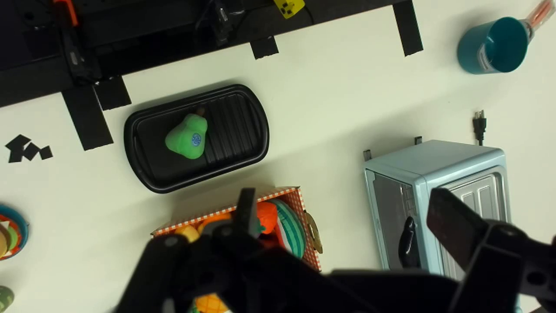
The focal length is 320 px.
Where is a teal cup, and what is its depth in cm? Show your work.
Position in the image: (493, 45)
Opposite edges: (491, 21), (495, 72)
Size in the image = √((495 - 491)² + (72 - 21)²) = 51 px
Real size ≈ 10.0 cm
Distance = focal length × real size / size in the image = 320 × 10.0 / 51 = 62.7 cm
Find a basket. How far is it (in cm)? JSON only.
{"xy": [296, 201], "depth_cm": 57.2}
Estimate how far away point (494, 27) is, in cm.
64.4
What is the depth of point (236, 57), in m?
0.604
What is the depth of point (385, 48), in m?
0.674
